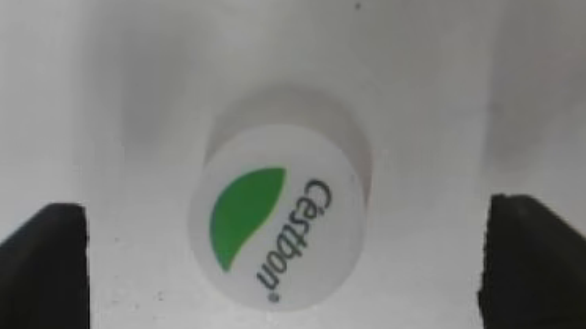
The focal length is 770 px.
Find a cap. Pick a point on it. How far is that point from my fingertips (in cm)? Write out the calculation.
Where the fingertips would meet: pixel (287, 257), depth: about 12.1 cm
Cap: pixel (279, 216), depth: about 13.2 cm
Forward = object depth - fingertip depth = 13.2 - 12.1 = 1.1 cm
Right of the fingertips: about -0.1 cm
Down from the fingertips: about -0.5 cm
Straight-line distance = sqrt(forward^2 + right^2 + down^2) = sqrt(1.1^2 + (-0.1)^2 + (-0.5)^2) = 1.2 cm
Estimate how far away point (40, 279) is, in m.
0.099
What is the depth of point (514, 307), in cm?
10.7
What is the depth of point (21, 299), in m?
0.093
